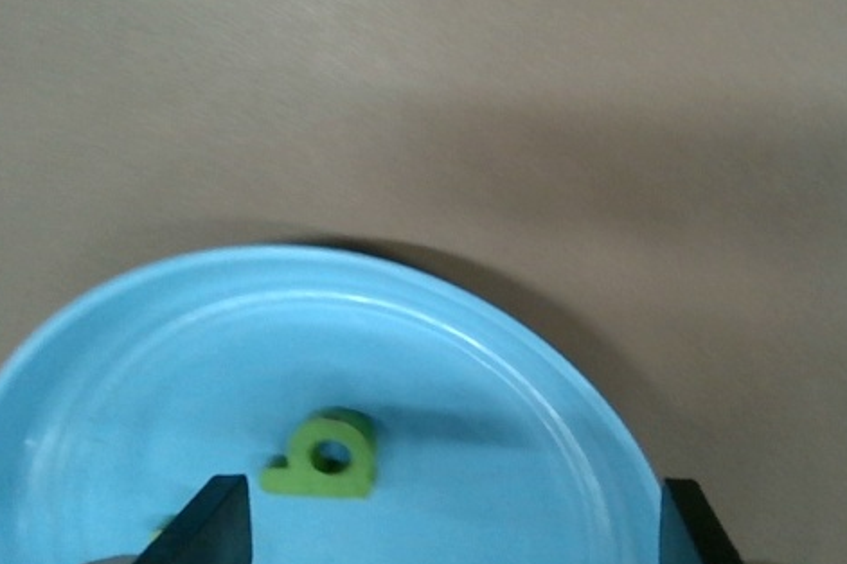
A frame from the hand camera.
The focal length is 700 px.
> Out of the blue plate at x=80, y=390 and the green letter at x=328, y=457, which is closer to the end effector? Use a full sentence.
Measured against the blue plate at x=80, y=390 and the green letter at x=328, y=457, the gripper tips sit closer to the green letter.
